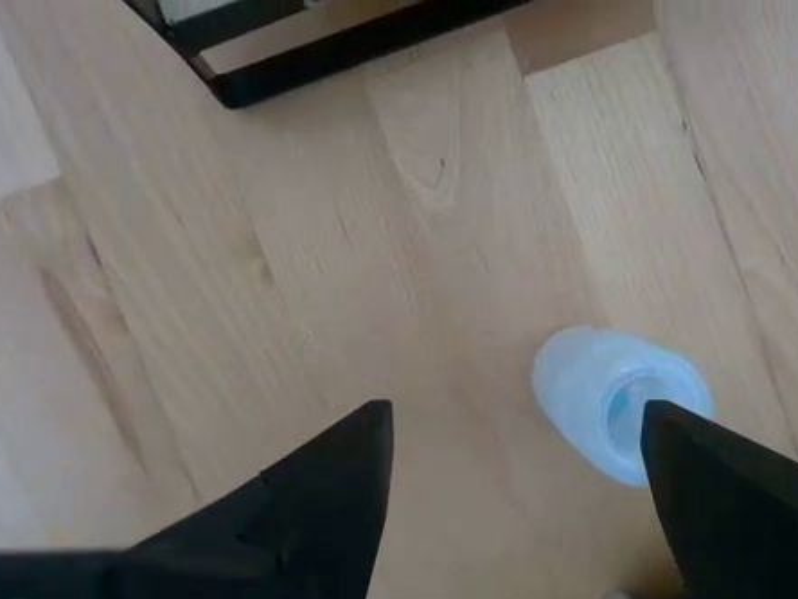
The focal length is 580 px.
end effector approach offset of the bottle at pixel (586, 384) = 3 centimeters
